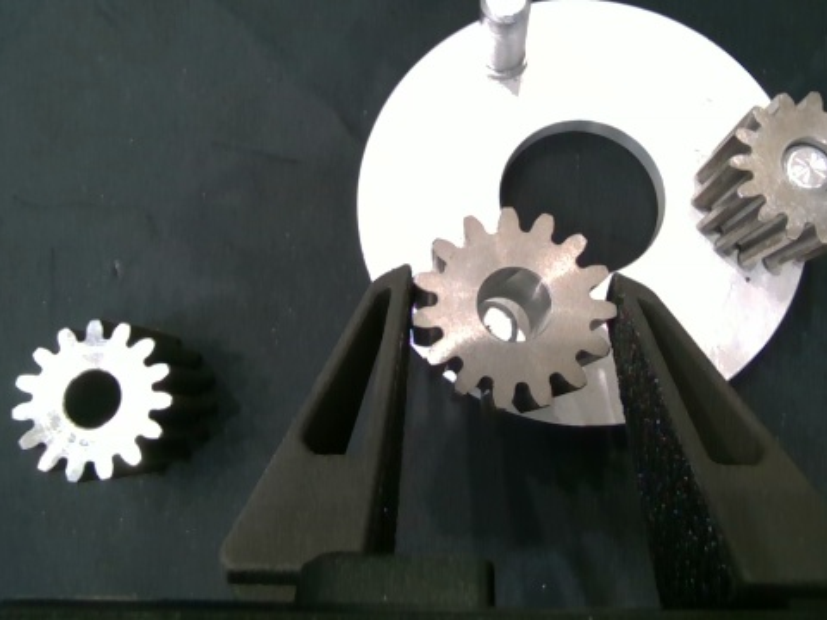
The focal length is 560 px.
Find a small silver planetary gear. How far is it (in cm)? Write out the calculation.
Position in the image: (123, 379)
Endpoints: (91, 321), (131, 469)
Apparent size = sqrt((131 - 91)**2 + (469 - 321)**2) = 153 px
True size ~ 4.1 cm
Depth = focal length * true size / apparent size = 560 * 4.1 / 153 = 15.0 cm
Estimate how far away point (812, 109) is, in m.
0.151
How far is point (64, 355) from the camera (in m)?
0.148
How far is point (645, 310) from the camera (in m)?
0.106
